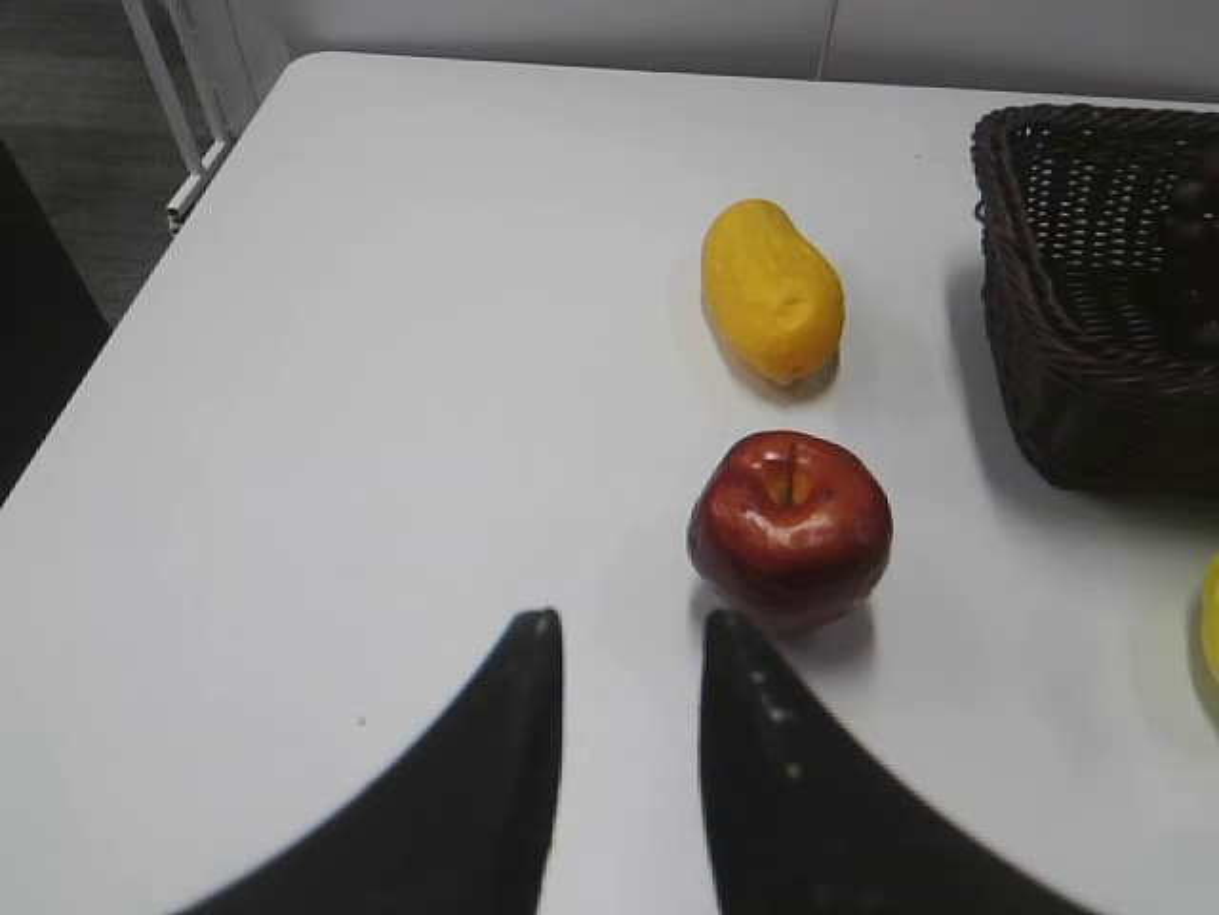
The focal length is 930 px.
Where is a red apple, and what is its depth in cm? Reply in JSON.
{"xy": [791, 528], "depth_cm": 31.9}
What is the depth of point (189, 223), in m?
0.52
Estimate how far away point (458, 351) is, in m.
0.46
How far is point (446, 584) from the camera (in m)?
0.38
